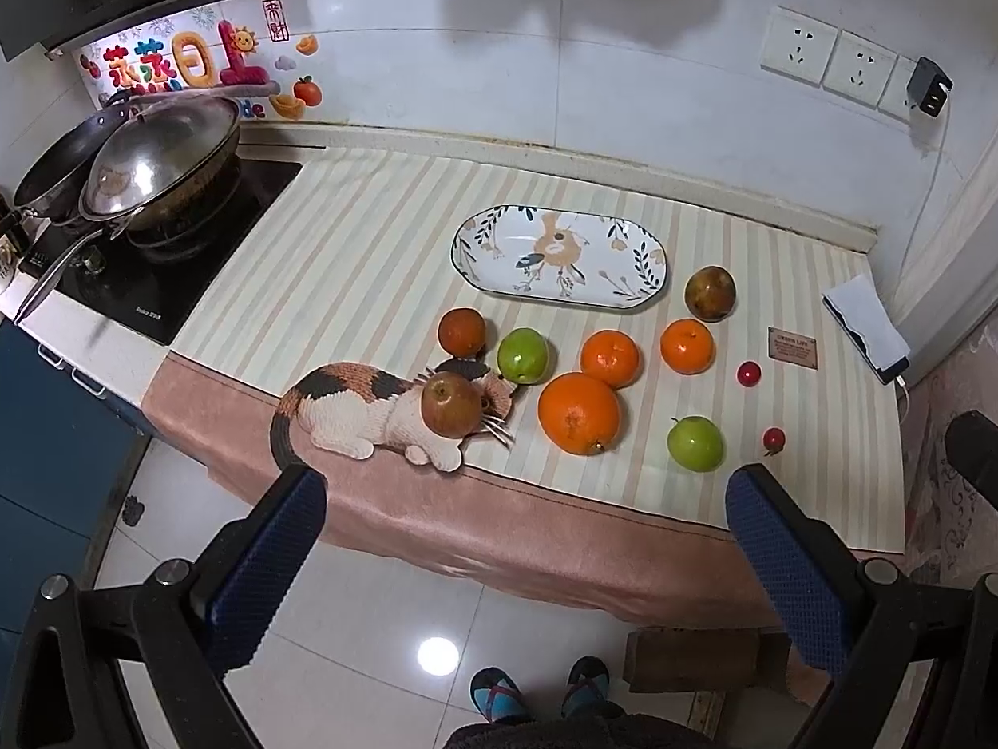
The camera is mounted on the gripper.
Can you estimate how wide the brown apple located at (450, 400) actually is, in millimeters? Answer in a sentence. A grasp on the brown apple located at (450, 400) requires a jaw opening of about 62 mm.
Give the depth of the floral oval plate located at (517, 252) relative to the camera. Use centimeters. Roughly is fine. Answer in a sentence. In this image, the depth of the floral oval plate located at (517, 252) is roughly 64 cm.
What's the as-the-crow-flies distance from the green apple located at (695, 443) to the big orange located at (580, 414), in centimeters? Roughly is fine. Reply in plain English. Straight-line distance, the green apple located at (695, 443) to the big orange located at (580, 414): 12 cm.
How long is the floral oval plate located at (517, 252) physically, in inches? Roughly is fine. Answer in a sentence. The span of the floral oval plate located at (517, 252) along its longest direction is 11 in.
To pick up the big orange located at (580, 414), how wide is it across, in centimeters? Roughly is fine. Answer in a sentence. In reality, the big orange located at (580, 414) is 9 cm wide.
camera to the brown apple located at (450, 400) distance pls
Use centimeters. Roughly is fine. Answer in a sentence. The brown apple located at (450, 400) lies at roughly 47 cm from the camera.
